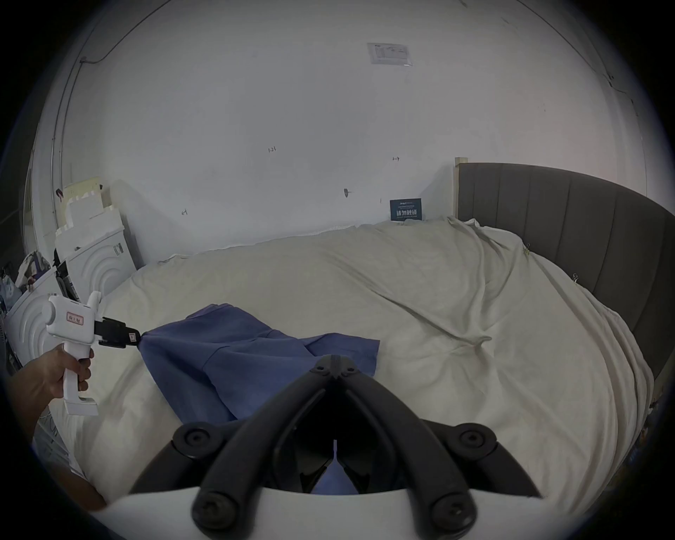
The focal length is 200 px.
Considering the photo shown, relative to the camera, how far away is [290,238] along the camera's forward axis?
889 mm

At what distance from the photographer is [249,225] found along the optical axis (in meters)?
1.004

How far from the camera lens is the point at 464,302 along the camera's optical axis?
33.6 centimetres

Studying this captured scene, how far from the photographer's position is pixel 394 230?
0.783m

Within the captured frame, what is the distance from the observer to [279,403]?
0.061 meters

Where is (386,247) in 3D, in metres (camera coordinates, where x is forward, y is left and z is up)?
(0.630, -0.159, 0.072)

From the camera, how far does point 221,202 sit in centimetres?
94.1

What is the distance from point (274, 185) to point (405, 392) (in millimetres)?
1001

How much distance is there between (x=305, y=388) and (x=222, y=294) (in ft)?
1.741

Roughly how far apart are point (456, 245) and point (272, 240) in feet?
2.534

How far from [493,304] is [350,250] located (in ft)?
1.454

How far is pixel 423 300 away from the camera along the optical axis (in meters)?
0.371

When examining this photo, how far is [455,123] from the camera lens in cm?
76.2

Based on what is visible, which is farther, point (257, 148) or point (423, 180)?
point (423, 180)

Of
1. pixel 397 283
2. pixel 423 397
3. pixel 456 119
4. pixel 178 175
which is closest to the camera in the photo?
pixel 423 397

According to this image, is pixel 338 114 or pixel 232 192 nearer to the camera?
pixel 338 114

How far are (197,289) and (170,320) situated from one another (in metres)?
0.157

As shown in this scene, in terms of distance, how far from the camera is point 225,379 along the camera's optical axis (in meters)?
0.205

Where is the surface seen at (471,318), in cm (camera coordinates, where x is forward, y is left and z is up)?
(27.4, -22.1, -8.0)

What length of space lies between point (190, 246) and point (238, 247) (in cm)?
46.9

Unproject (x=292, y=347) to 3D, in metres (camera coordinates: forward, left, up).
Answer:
(0.264, 0.064, -0.109)

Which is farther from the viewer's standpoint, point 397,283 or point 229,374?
point 397,283

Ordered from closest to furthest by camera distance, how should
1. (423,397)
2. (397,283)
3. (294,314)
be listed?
(423,397), (294,314), (397,283)
